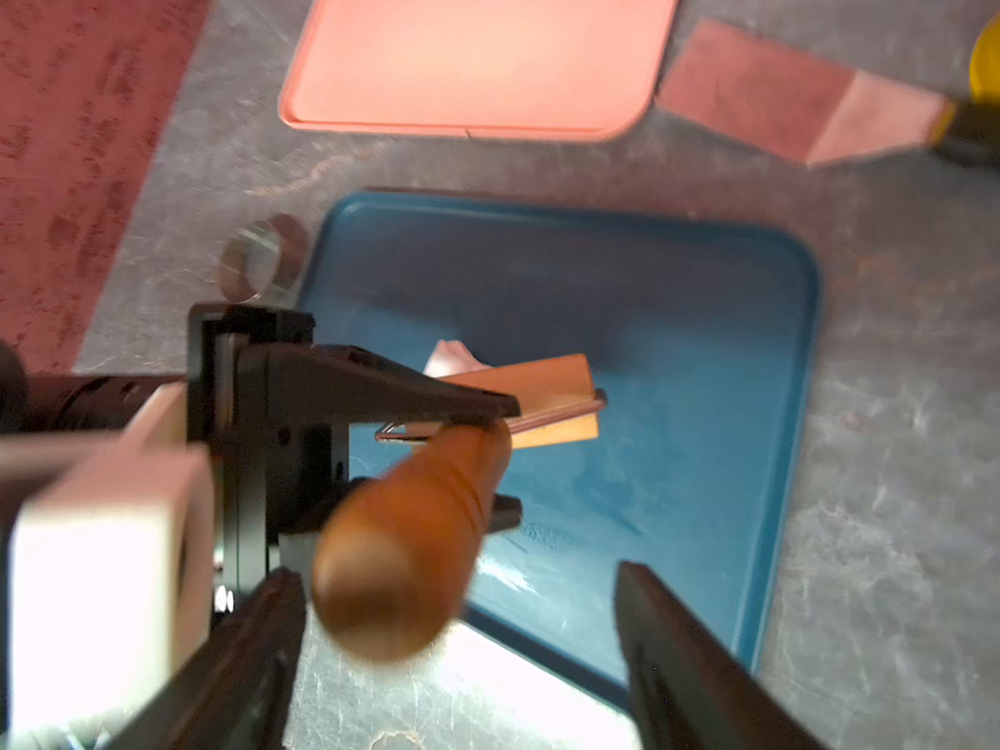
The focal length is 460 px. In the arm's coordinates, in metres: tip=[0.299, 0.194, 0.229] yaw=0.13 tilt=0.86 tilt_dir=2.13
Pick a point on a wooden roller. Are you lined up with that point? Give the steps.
Wooden roller: at (409, 548)
Going straight down, the gripper lands at: (455, 595)
Gap right in the picture ≈ -0.001 m
Gap up in the picture ≈ 0.010 m
Picture right, in the arm's axes = (cos(yaw), sin(yaw)) = (cos(0.13), sin(0.13)) = (0.992, 0.130)
Picture up, in the arm's axes = (-sin(yaw), cos(yaw)) = (-0.130, 0.992)
Move = gap right × picture right + gap up × picture up = -0.001 × (0.992, 0.130) + 0.010 × (-0.130, 0.992) = (-0.002, 0.010) m
Target = tip + move = (0.299, 0.194) + (-0.002, 0.010) = (0.297, 0.204) m
Distance to move = √((-0.002)² + 0.010²) = 0.010 m
Lined up (within 0.02 m)? 0.010 < 0.02, so yes
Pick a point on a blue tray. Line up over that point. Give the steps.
Blue tray: at (689, 323)
Going straight down, the gripper lands at: (455, 595)
Gap right in the picture ≈ 0.060 m
Gap up in the picture ≈ 0.110 m
Picture right, in the arm's axes = (cos(yaw), sin(yaw)) = (cos(0.13), sin(0.13)) = (0.992, 0.130)
Picture up, in the arm's axes = (-sin(yaw), cos(yaw)) = (-0.130, 0.992)
Move = gap right × picture right + gap up × picture up = 0.060 × (0.992, 0.130) + 0.110 × (-0.130, 0.992) = (0.045, 0.117) m
Target = tip + move = (0.299, 0.194) + (0.045, 0.117) = (0.344, 0.311) m
Distance to move = √(0.045² + 0.117²) = 0.125 m
Lined up before the move (within 0.02 m)? 0.125 ≥ 0.02, so no
